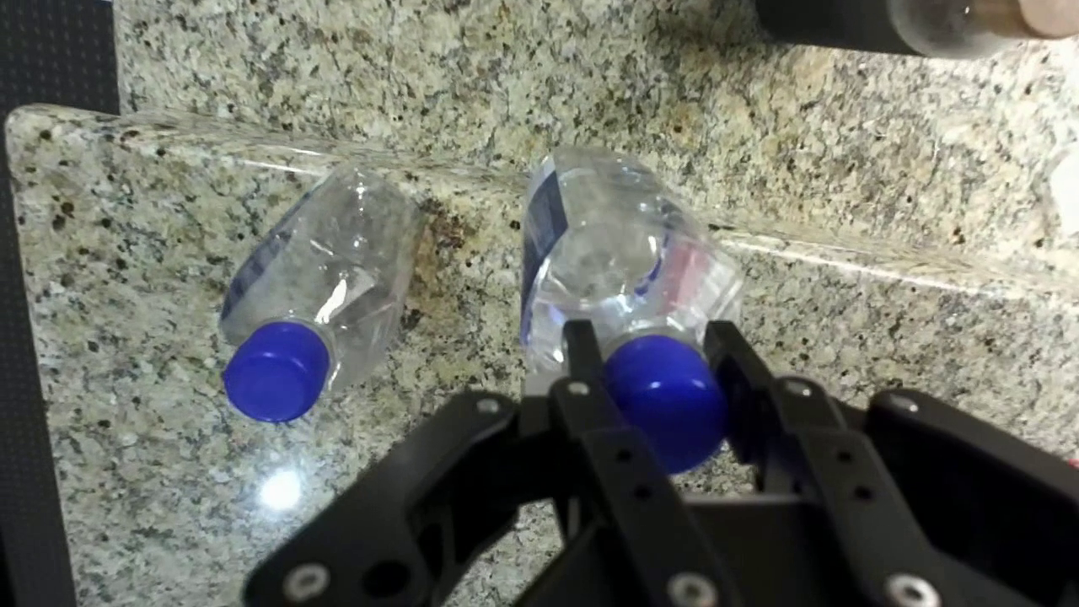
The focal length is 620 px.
How wide do my fingers need to spread to hold the blue cap @ (279, 365)? Report lengths in metres.
=> 0.035
